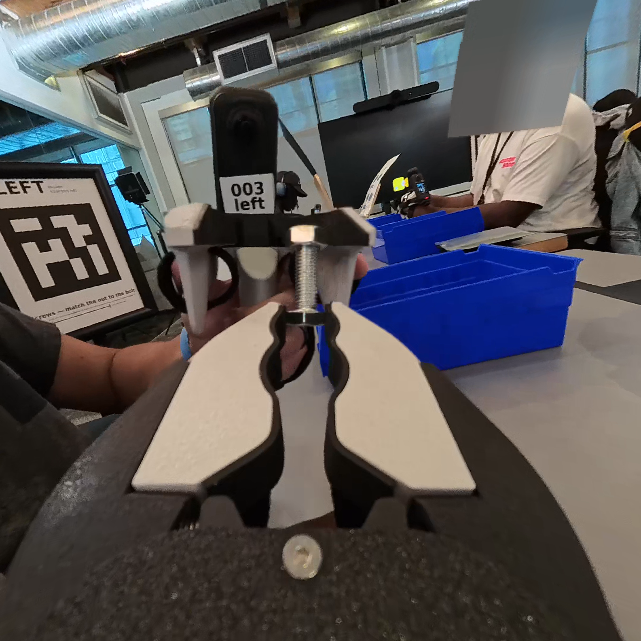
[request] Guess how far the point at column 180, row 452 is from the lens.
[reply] It's about 67 mm away.
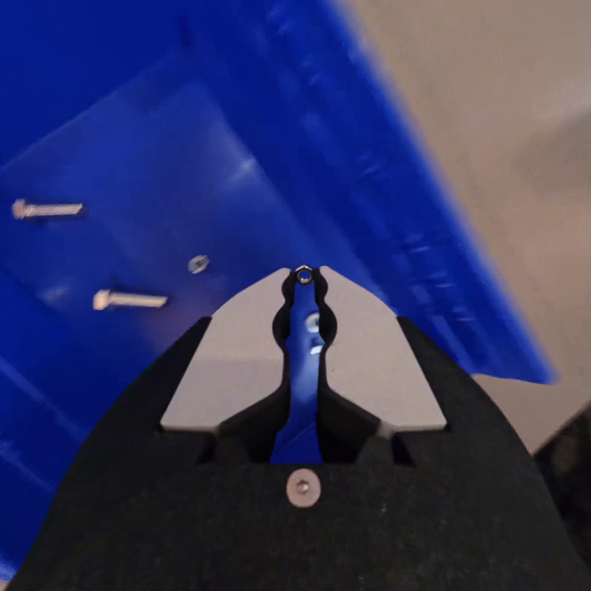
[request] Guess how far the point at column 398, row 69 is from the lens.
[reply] It's about 201 mm away.
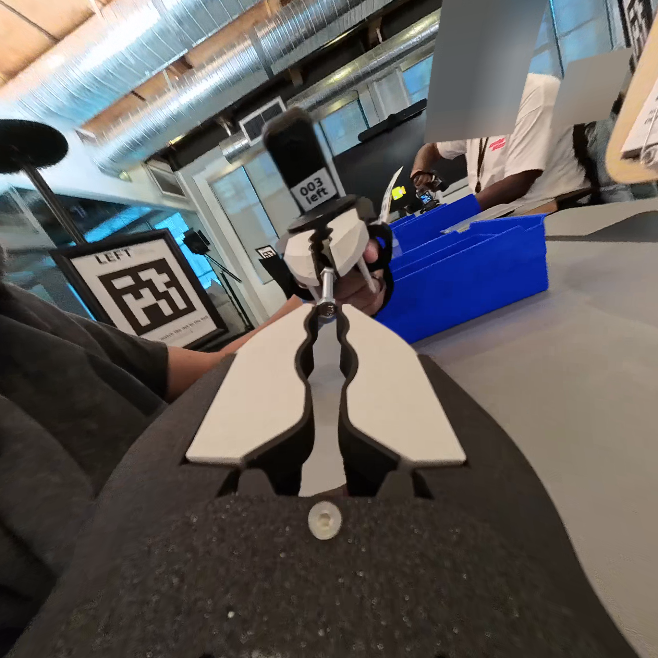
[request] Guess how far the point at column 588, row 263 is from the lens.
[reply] It's about 402 mm away.
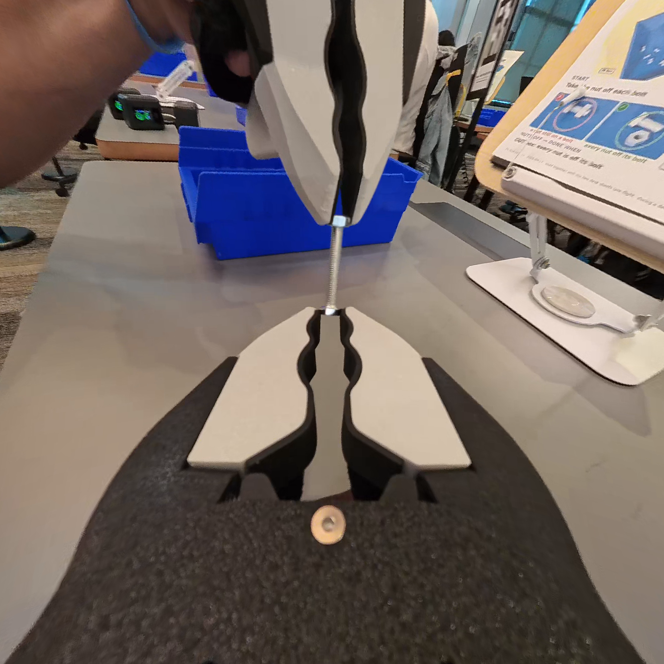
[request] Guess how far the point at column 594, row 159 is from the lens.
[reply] It's about 257 mm away.
